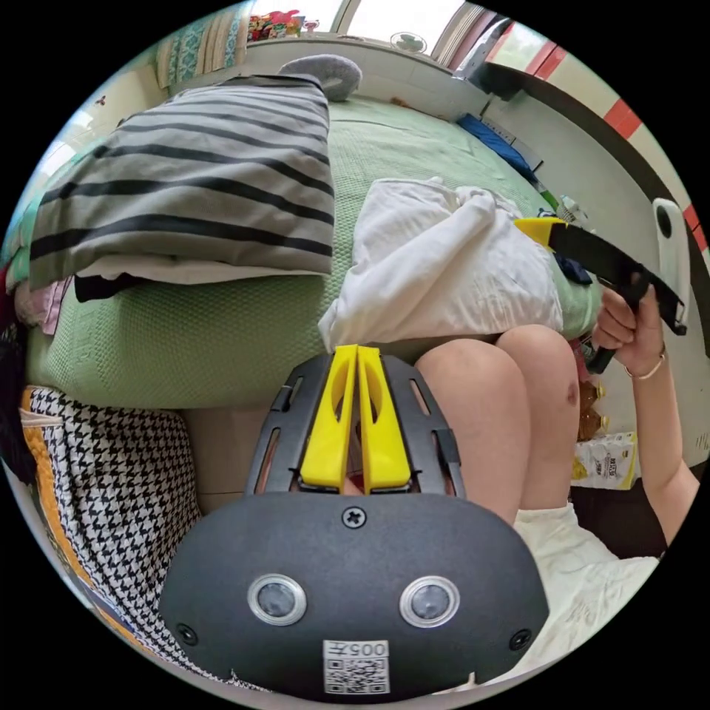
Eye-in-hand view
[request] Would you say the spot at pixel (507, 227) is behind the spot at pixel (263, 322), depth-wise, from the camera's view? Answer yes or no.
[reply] yes
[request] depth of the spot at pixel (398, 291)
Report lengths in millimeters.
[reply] Roughly 190 mm.
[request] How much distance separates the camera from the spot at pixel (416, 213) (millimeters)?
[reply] 250 mm, roughly.
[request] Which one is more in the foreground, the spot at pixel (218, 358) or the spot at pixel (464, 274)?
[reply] The spot at pixel (218, 358) is nearer.
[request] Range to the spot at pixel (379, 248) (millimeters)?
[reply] 220 mm.
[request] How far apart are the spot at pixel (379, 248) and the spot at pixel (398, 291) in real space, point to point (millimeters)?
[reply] The distance is about 72 mm.
